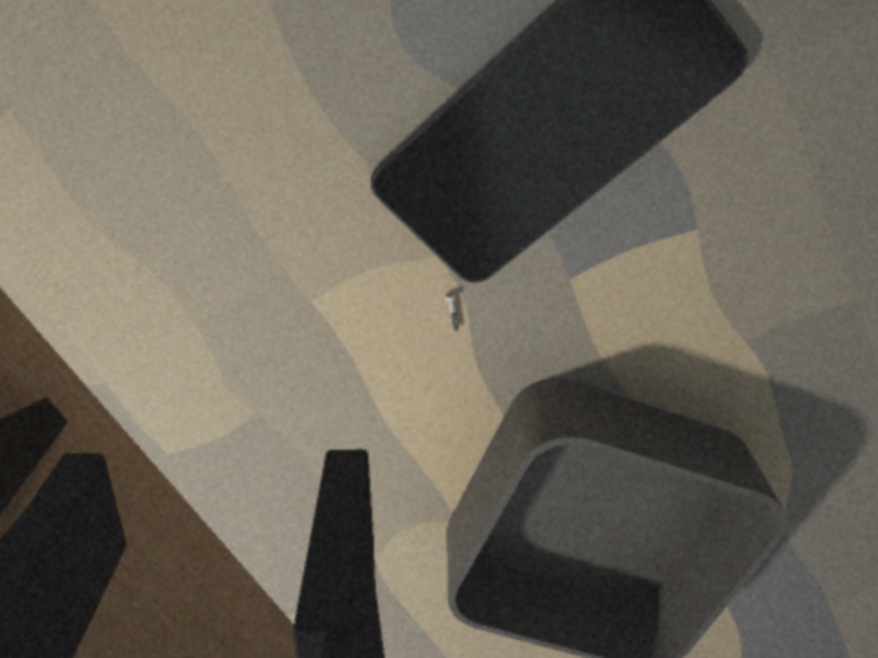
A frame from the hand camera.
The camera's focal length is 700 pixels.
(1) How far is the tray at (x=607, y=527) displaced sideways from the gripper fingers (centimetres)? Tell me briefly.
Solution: 13.8 cm to the right, approximately.
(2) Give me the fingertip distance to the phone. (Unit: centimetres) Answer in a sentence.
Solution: I'd put it at 22.9 cm.
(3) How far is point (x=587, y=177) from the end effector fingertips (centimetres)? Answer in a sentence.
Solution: It's 23.5 cm.
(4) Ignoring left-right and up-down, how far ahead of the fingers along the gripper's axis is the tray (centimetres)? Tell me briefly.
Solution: 21.9 cm or so.
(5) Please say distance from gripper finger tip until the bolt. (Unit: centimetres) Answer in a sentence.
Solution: The bolt is 23.8 cm away.
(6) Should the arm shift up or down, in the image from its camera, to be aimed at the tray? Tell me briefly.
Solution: Looks like down.
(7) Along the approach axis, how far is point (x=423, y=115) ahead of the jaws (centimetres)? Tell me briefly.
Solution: Something like 21.9 cm.
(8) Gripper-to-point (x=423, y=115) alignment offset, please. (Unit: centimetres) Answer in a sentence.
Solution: Go 3.2 cm to the right and 0.8 cm up.
